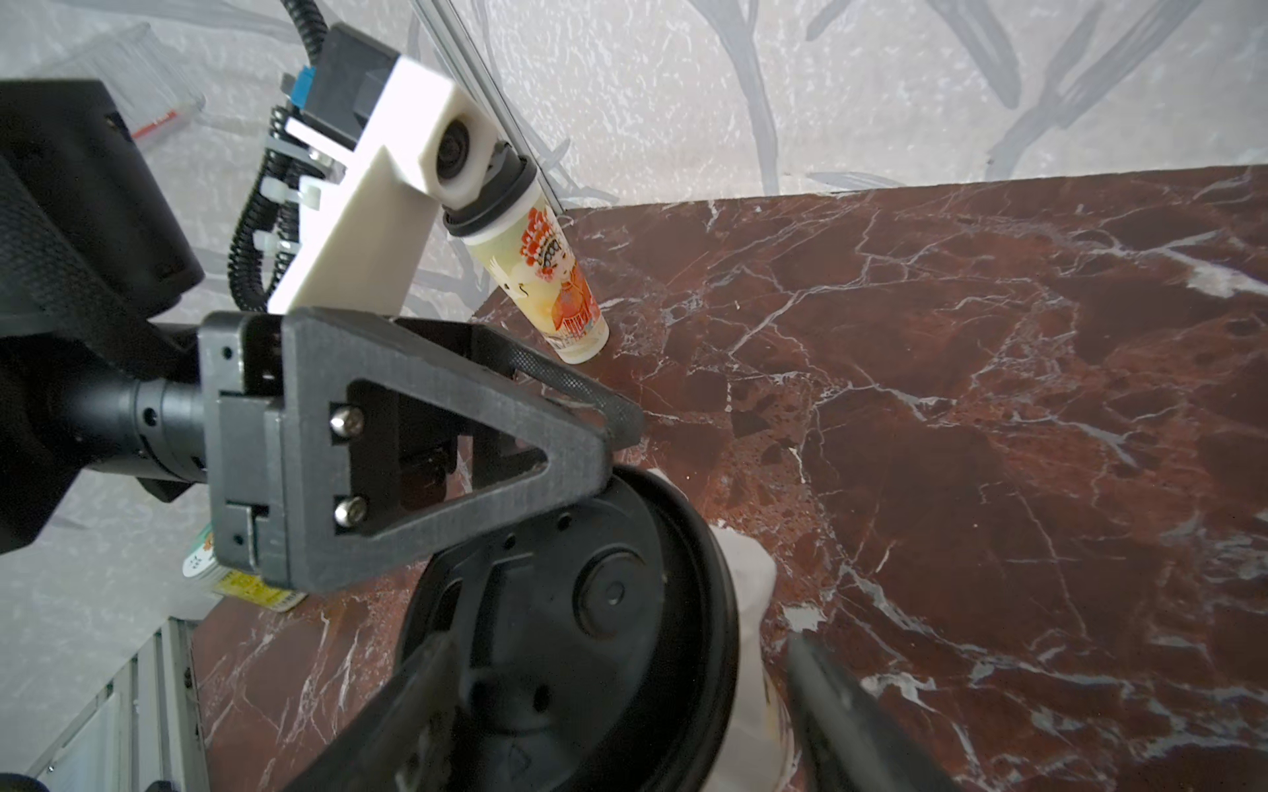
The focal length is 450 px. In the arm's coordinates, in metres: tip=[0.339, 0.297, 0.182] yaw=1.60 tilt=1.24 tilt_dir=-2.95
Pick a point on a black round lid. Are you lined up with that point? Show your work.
Black round lid: pixel (583, 603)
Going straight down, the gripper lands at: (622, 653)
Offset right in the picture ≈ -0.009 m
Offset up in the picture ≈ 0.009 m
Picture right, in the arm's axes = (cos(yaw), sin(yaw)) = (cos(1.60), sin(1.60)) = (-0.029, 1.000)
Picture up, in the arm's axes = (-sin(yaw), cos(yaw)) = (-1.000, -0.029)
Move = offset right × picture right + offset up × picture up = -0.009 × (-0.029, 1.000) + 0.009 × (-1.000, -0.029) = (-0.009, -0.009) m
Goal = tip + move = (0.339, 0.297) + (-0.009, -0.009) = (0.330, 0.288) m
Length of the move = √((-0.009)² + (-0.009)²) = 0.013 m
Lined up (within 0.02 m)? 0.013 < 0.02, so yes
